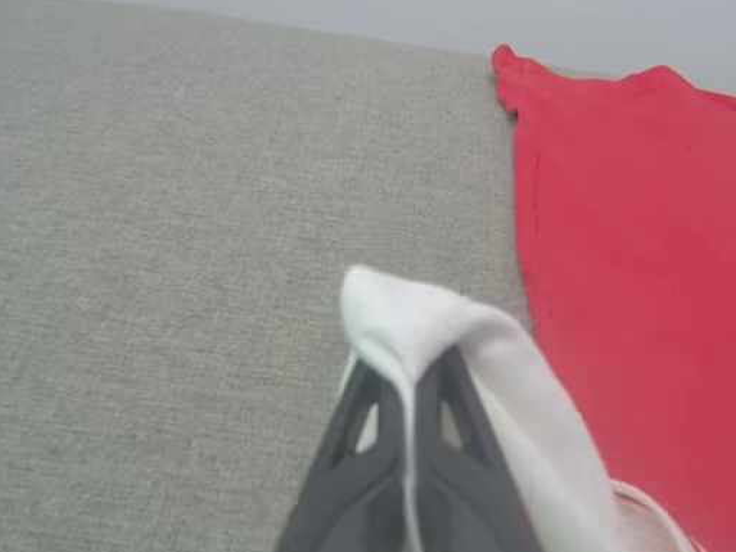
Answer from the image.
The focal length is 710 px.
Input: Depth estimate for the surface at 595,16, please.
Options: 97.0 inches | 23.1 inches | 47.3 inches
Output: 23.1 inches
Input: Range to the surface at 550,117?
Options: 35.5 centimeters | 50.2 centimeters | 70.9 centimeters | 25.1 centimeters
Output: 35.5 centimeters
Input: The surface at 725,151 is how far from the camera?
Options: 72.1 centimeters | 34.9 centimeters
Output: 34.9 centimeters
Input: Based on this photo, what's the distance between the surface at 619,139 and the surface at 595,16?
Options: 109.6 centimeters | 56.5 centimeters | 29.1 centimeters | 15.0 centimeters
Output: 29.1 centimeters
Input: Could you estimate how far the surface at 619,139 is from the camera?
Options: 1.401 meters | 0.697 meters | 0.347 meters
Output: 0.347 meters
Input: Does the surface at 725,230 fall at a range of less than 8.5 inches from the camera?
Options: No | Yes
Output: No
